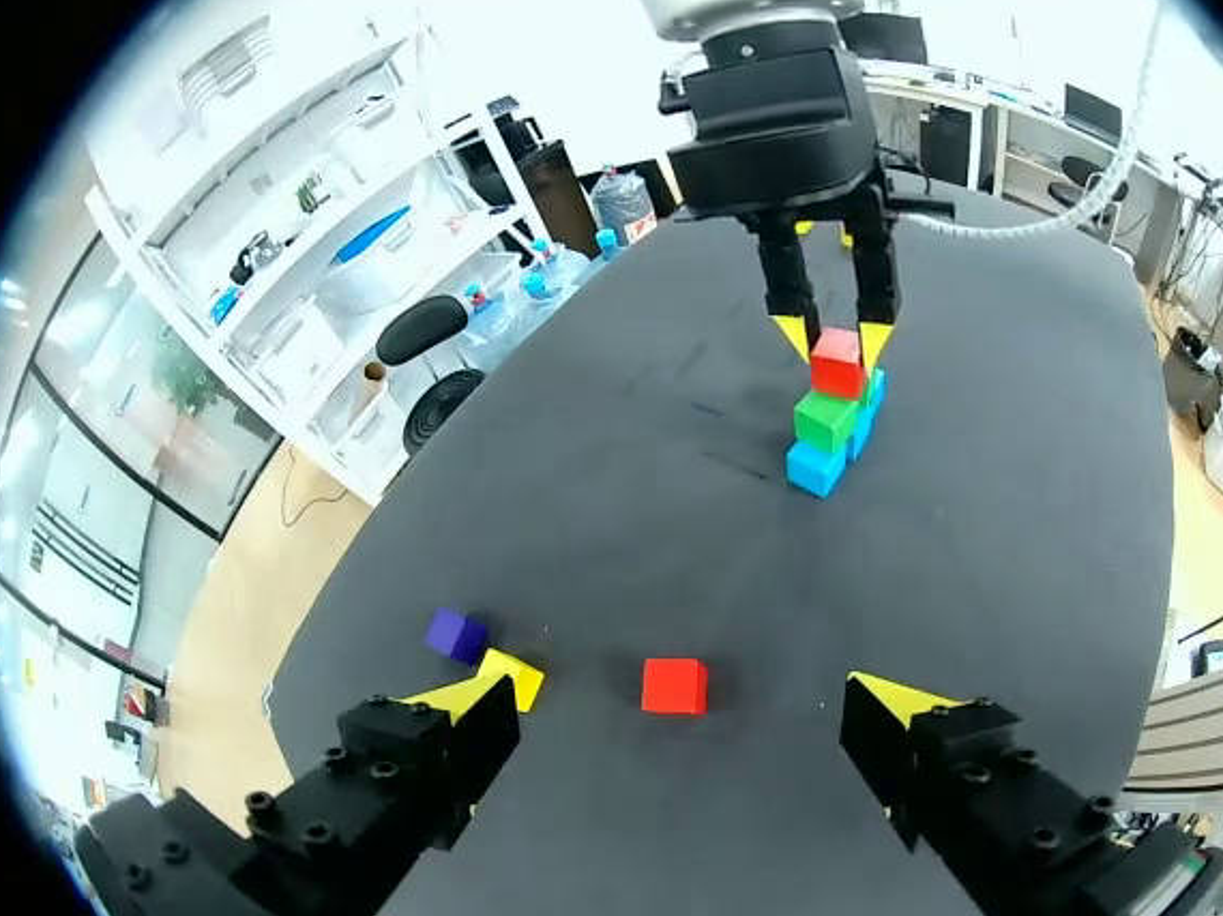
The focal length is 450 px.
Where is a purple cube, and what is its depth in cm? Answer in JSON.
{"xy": [453, 633], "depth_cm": 27.8}
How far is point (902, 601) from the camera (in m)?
0.250
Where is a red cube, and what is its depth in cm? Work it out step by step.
Position in the image: (672, 681)
Endpoints: (644, 686), (706, 686)
Size in the image = 706 − 644 = 62 px
True size ≈ 3.4 cm
Depth = focal length × true size ÷ size in the image = 450 × 3.4 ÷ 62 = 24.7 cm
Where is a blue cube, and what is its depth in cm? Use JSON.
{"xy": [816, 470], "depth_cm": 27.7}
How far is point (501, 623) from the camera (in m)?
0.308
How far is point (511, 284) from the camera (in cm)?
127.7
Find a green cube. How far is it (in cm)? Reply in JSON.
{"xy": [824, 419], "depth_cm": 25.5}
